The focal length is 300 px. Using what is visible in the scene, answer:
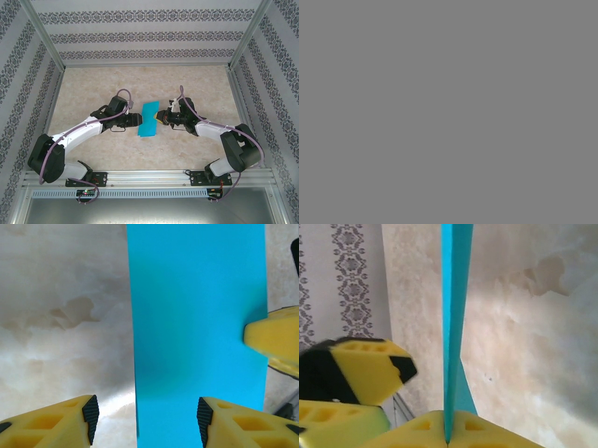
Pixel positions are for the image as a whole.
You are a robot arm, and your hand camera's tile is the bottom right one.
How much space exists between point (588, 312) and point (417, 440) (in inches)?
5.61

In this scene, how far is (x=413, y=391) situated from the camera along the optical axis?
0.59 metres

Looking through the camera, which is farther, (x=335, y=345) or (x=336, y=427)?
(x=335, y=345)

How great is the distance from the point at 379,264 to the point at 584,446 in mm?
617

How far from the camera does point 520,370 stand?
0.25 m

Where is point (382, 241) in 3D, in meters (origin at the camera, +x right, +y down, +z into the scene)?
(-0.159, -0.227, 0.696)

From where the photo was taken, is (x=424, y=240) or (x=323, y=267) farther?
(x=323, y=267)

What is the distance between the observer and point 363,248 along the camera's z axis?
0.68m

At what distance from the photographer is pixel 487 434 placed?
7.6cm

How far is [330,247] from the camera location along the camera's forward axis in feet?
2.15

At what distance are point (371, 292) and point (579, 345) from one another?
1.958 feet

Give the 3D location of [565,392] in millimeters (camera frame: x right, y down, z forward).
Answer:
(80, 39, 206)

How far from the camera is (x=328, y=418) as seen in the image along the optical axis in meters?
0.15

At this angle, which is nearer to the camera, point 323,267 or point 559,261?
point 559,261

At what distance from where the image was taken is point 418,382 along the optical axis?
54.9cm

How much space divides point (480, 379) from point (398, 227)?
33.9cm

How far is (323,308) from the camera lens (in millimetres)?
673

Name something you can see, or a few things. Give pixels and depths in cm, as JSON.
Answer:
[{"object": "paper", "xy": [457, 244], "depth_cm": 5.6}]
